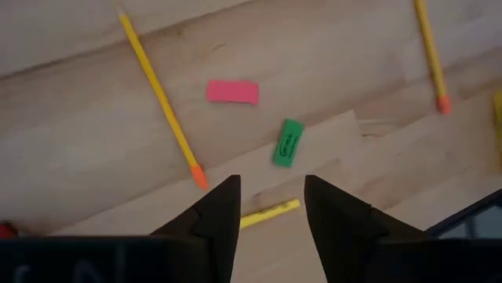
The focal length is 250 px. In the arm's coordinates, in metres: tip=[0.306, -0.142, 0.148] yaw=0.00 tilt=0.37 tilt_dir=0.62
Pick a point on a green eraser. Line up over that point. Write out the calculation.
Green eraser: pixel (285, 153)
Where the gripper would land: (216, 143)
Error right in the picture ≈ 0.072 m
Error up in the picture ≈ -0.013 m
Picture right, in the arm's axes = (cos(yaw), sin(yaw)) = (cos(0.00), sin(0.00)) = (1.000, 0.000)
Picture up, in the arm's axes = (-sin(yaw), cos(yaw)) = (0.000, 1.000)
Move = error right * picture right + error up * picture up = 0.072 * (1.000, 0.000) + (-0.013) * (0.000, 1.000) = (0.072, -0.013) m
New position = tip + move = (0.306, -0.142) + (0.072, -0.013) = (0.378, -0.155) m
Distance to move = sqrt(0.072^2 + (-0.013)^2) = 0.073 m
Already lined up (within 0.02 m)? 0.073 >= 0.02, so no
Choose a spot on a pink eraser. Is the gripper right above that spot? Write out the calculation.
Pink eraser: pixel (227, 91)
Where the gripper would land: (216, 143)
Error right in the picture ≈ 0.011 m
Error up in the picture ≈ 0.051 m
Picture right, in the arm's axes = (cos(yaw), sin(yaw)) = (cos(0.00), sin(0.00)) = (1.000, 0.000)
Picture up, in the arm's axes = (-sin(yaw), cos(yaw)) = (0.000, 1.000)
Move = error right * picture right + error up * picture up = 0.011 * (1.000, 0.000) + 0.051 * (0.000, 1.000) = (0.011, 0.051) m
New position = tip + move = (0.306, -0.142) + (0.011, 0.051) = (0.317, -0.091) m
Distance to move = sqrt(0.011^2 + 0.051^2) = 0.052 m
Lined up (within 0.02 m)? 0.052 >= 0.02, so no
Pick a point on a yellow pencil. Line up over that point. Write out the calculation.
Yellow pencil: pixel (199, 176)
Where the gripper would land: (216, 143)
Error right in the picture ≈ -0.018 m
Error up in the picture ≈ -0.031 m
Picture right, in the arm's axes = (cos(yaw), sin(yaw)) = (cos(0.00), sin(0.00)) = (1.000, 0.000)
Picture up, in the arm's axes = (-sin(yaw), cos(yaw)) = (0.000, 1.000)
Move = error right * picture right + error up * picture up = -0.018 * (1.000, 0.000) + (-0.031) * (0.000, 1.000) = (-0.018, -0.031) m
New position = tip + move = (0.306, -0.142) + (-0.018, -0.031) = (0.288, -0.173) m
Distance to move = sqrt((-0.018)^2 + (-0.031)^2) = 0.036 m
Already lined up (within 0.02 m)? 0.036 >= 0.02, so no
